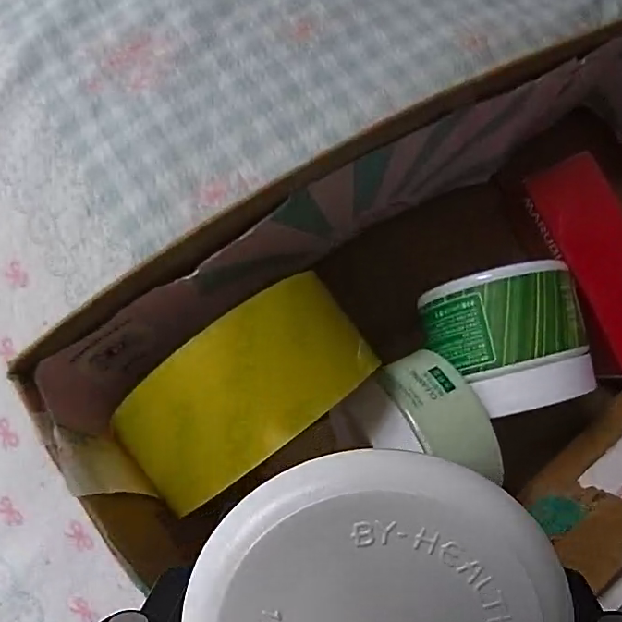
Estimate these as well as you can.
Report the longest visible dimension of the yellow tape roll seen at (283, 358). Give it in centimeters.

Roughly 8.5 centimeters.

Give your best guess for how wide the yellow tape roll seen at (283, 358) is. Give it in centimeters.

roughly 4.2 centimeters

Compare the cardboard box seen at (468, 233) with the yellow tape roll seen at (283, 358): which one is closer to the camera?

The yellow tape roll is nearer the lens.

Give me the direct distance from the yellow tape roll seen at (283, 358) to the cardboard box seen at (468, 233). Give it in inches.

They're about 5.7 inches apart.

